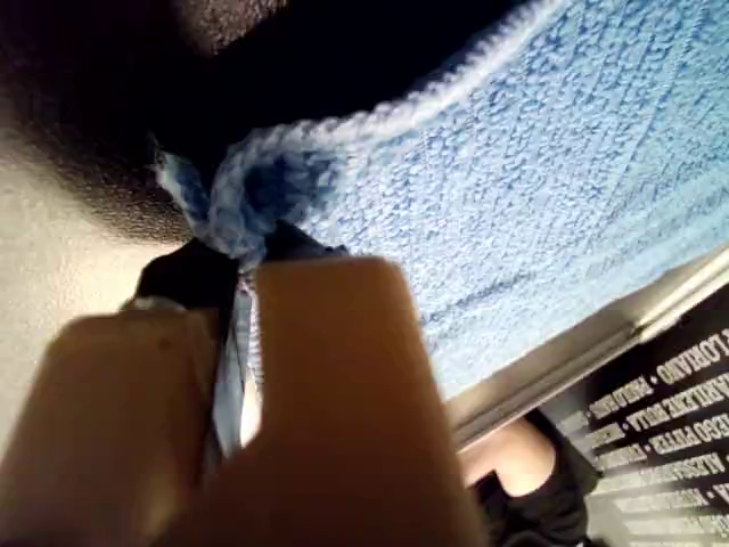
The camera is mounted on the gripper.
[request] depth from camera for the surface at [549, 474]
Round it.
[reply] roughly 1.00 m
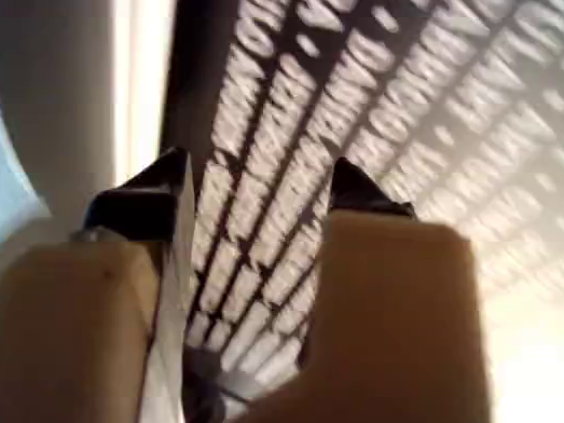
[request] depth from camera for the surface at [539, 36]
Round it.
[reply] roughly 0.34 m
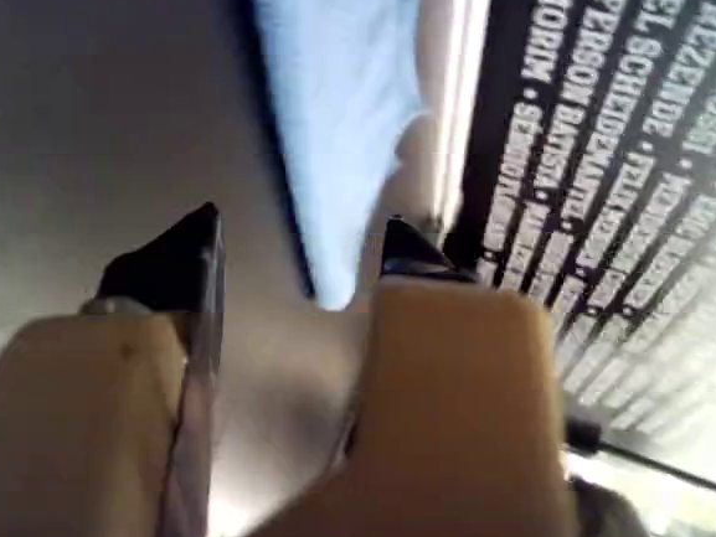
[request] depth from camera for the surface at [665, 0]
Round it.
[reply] roughly 0.55 m
